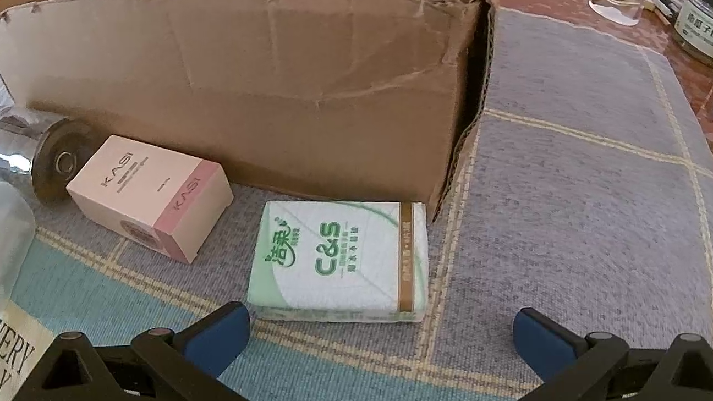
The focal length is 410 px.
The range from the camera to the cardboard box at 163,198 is 0.15 m.
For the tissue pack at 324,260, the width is 0.06 m.
